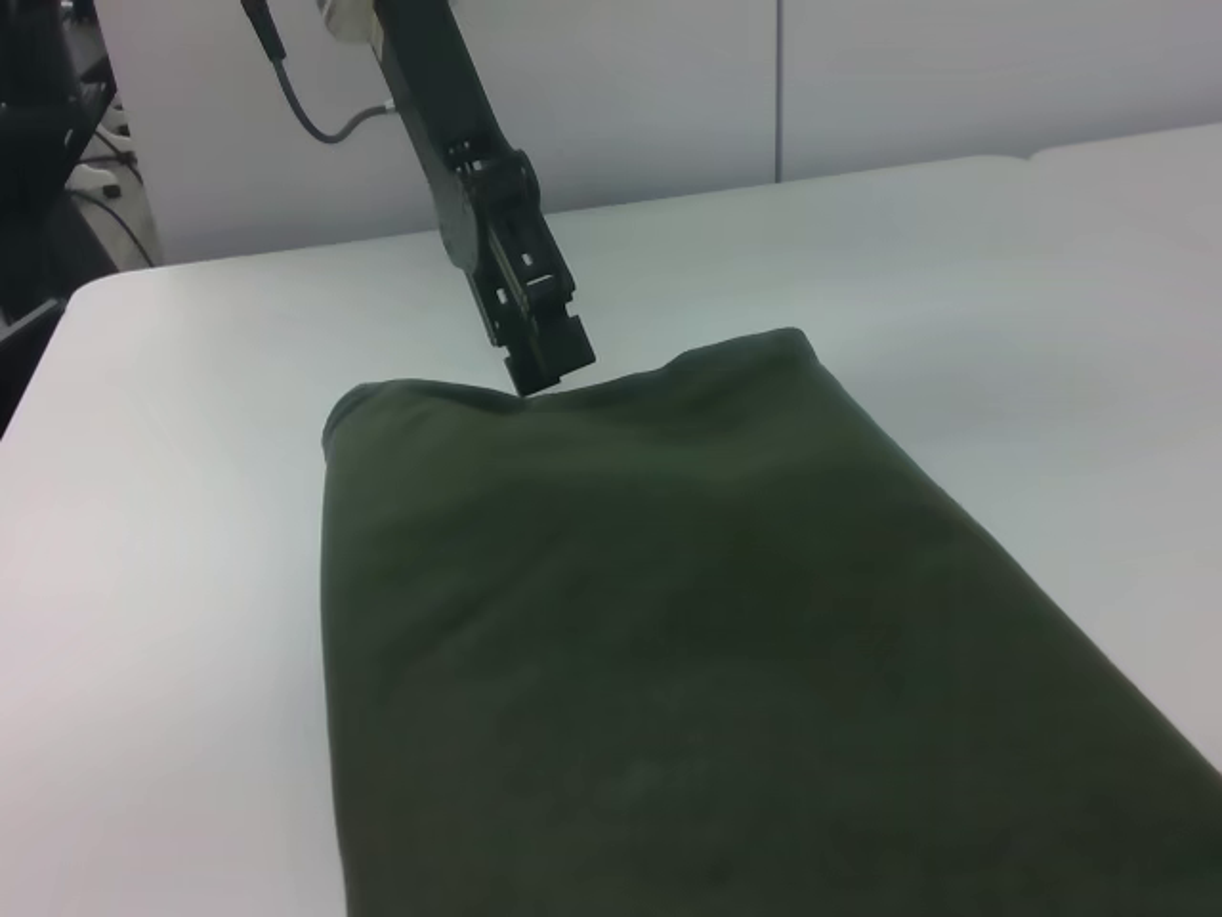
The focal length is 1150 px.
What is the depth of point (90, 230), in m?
1.564
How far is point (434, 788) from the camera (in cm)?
29.4
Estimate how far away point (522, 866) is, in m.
0.270
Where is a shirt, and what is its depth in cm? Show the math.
Position in the image: (629, 648)
Opposite edges: (323, 622), (1074, 622)
Size in pixels = 1074 − 323 = 751 px
Actual size ≈ 22.3 cm
Distance from the camera = focal length × actual size ÷ size in pixels = 1150 × 22.3 ÷ 751 = 34.1 cm
